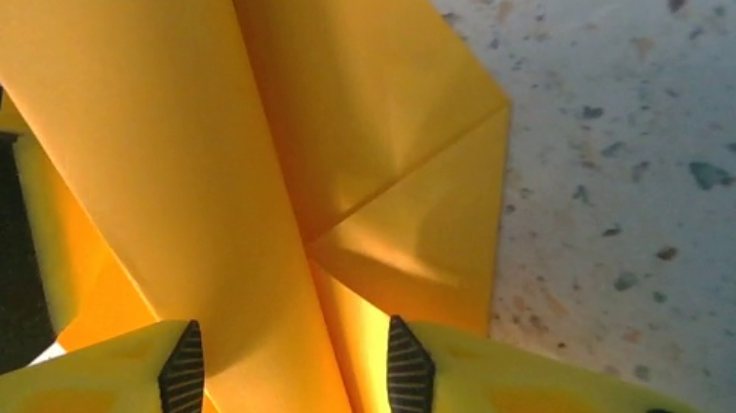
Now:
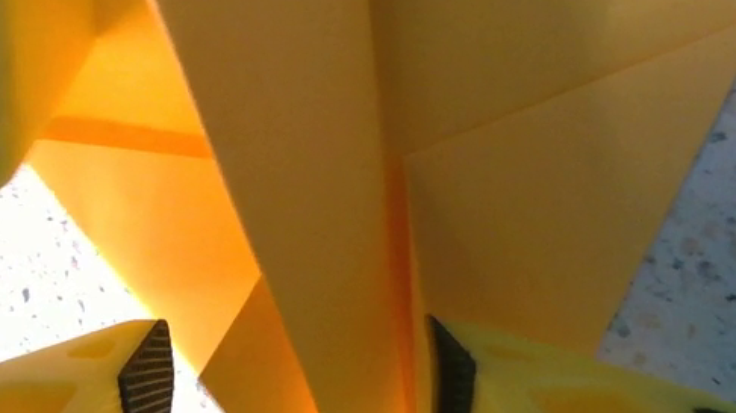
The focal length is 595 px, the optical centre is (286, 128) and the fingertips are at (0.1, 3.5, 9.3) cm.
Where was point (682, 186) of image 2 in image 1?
[498, 252]
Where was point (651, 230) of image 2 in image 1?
[489, 289]
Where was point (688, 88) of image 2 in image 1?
[475, 171]
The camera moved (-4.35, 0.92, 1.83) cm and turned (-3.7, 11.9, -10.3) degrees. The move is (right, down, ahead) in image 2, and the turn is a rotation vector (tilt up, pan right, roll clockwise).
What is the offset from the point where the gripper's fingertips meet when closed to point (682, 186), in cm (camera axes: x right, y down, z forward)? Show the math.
Same point in image 1: (498, 252)
Lens distortion: small
Without the rotation = (498, 252) rotated by (3.7, -11.9, 10.3) degrees = (345, 231)
Parallax in x = 345 − 682 = -337 px
Pixels from centre = 345 − 286 = 59 px
Depth = (focal length × move right − pixels from centre × move ahead) / parallax = (595 × (-4.35) − 59 × 1.83) / (-337) = (-2588.25 − 107.97) / (-337) = -2696.22 / (-337) = 8.0 cm
Right of the camera = (x − centre x) × depth / focal length = (682 − 286) × 8.0 / 595 = 5.3 cm
Down from the camera = (y − centre y) × depth / focal length = (186 − 128) × 8.0 / 595 = 0.8 cm
Offset = (right, down, depth) − fingertips = (5.3, 0.8, 8.0) − (0.1, 3.5, 9.3) = (5.2, -2.7, -1.3) cm
Between the fingers? no
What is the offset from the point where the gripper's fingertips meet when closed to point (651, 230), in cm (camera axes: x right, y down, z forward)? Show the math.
Same point in image 1: (489, 289)
Lens distortion: small
Without the rotation = (489, 289) rotated by (3.7, -11.9, 10.3) degrees = (331, 264)
Parallax in x = 331 − 651 = -320 px
Pixels from centre = 331 − 286 = 45 px
Depth = (focal length × move right − pixels from centre × move ahead) / parallax = (595 × (-4.35) − 45 × 1.83) / (-320) = (-2588.25 − 82.35) / (-320) = -2670.6 / (-320) = 8.3 cm
Right of the camera = (x − centre x) × depth / focal length = (651 − 286) × 8.3 / 595 = 5.1 cm
Down from the camera = (y − centre y) × depth / focal length = (230 − 128) × 8.3 / 595 = 1.4 cm
Offset = (right, down, depth) − fingertips = (5.1, 1.4, 8.3) − (0.1, 3.5, 9.3) = (5.0, -2.1, -1.0) cm
Between the fingers? no
